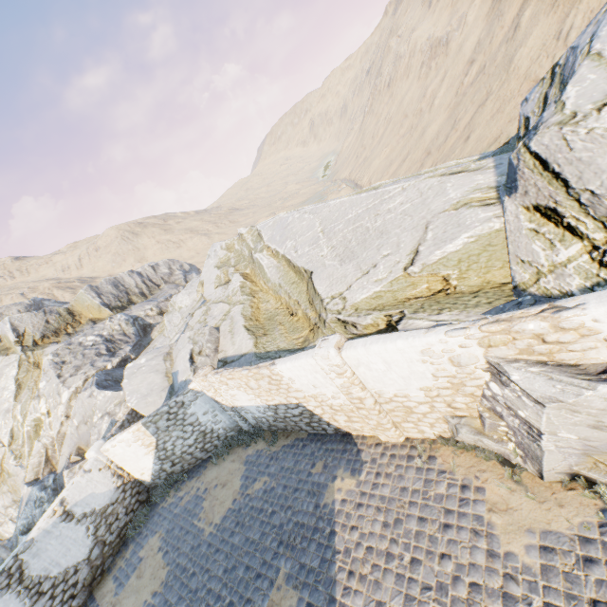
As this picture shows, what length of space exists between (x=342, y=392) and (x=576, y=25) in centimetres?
3542

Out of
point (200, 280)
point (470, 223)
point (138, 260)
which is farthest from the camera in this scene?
point (138, 260)

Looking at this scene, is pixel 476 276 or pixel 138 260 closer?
pixel 476 276

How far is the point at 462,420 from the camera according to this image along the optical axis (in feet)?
20.3

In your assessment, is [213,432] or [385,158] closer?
[213,432]

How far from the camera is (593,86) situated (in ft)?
16.5

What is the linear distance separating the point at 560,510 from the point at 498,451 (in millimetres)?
1180

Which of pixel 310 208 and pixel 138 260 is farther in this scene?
pixel 138 260

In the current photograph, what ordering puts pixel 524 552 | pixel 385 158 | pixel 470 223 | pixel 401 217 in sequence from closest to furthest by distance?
1. pixel 524 552
2. pixel 470 223
3. pixel 401 217
4. pixel 385 158

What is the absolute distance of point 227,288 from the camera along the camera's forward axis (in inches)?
680

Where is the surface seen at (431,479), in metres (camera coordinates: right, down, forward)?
(2.73, 3.76, 6.49)

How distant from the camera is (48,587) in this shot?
32.2 ft

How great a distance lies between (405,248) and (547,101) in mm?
4294

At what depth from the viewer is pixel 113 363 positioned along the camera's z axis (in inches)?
845

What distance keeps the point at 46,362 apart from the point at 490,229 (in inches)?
1059

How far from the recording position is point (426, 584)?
5.19m

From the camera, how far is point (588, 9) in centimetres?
2328

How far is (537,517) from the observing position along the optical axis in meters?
4.99

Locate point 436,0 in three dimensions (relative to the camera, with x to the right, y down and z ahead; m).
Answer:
(26.00, -59.13, 59.22)

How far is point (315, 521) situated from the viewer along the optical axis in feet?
24.3

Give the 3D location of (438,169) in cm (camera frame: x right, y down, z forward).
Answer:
(566, -562, 1270)

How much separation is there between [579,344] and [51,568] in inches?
621

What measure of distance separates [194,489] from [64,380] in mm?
14702
